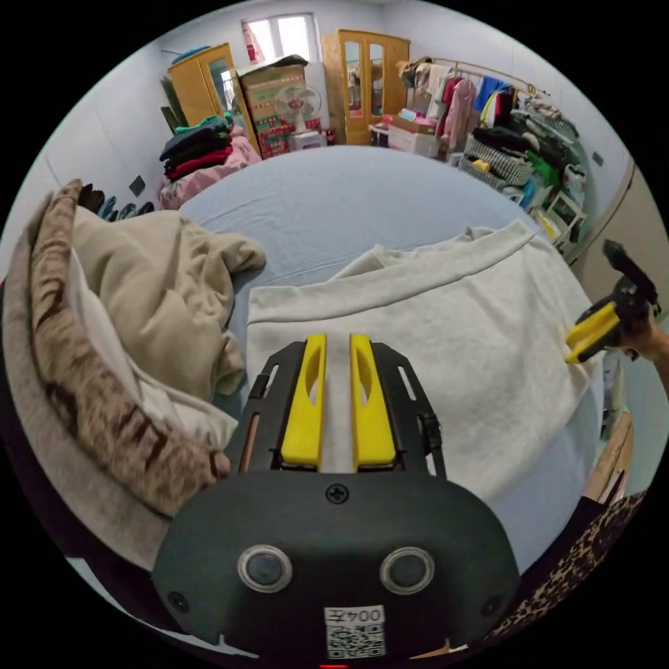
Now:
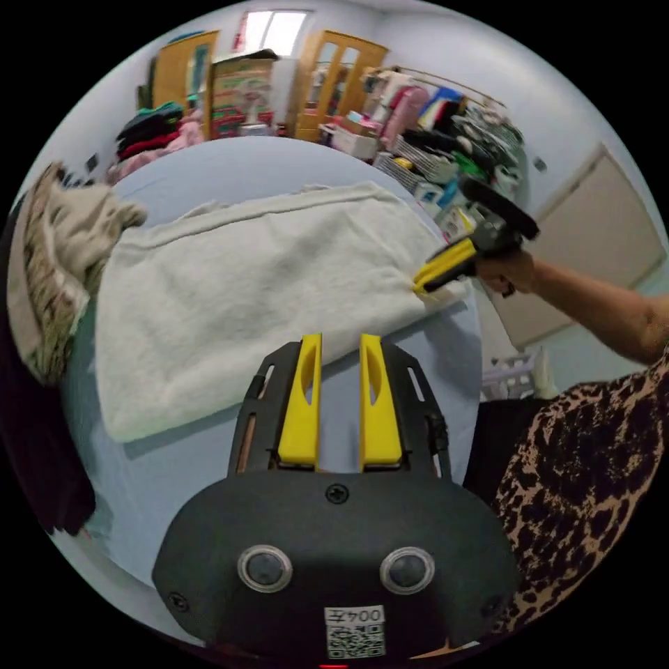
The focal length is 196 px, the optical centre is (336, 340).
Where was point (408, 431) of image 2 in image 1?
on the gripper
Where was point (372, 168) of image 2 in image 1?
[498, 192]
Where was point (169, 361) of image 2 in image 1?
hidden
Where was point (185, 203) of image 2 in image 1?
[337, 242]
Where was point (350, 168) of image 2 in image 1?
[485, 194]
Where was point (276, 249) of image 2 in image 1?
[510, 343]
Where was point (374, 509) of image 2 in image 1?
on the gripper
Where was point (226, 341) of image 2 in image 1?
[475, 456]
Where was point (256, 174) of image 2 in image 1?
[407, 202]
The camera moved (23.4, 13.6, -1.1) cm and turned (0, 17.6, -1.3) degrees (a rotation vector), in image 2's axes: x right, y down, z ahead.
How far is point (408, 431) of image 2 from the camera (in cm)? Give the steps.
In image 1: it moves with the camera, so can't triangulate
Depth ~ 6.8 cm
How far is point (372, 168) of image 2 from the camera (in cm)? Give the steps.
In image 1: (498, 192)
Lens distortion: too large to triangulate
Depth ~ 48.0 cm
